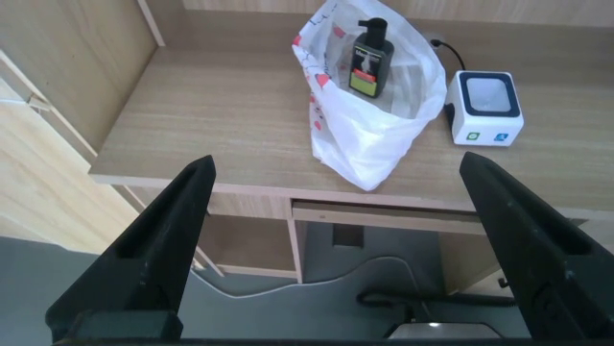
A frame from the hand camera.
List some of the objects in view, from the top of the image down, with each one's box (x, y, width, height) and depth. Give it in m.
- white plastic bag: [293, 0, 153, 190], 0.409 m
- black pump bottle: [349, 17, 45, 81], 0.502 m

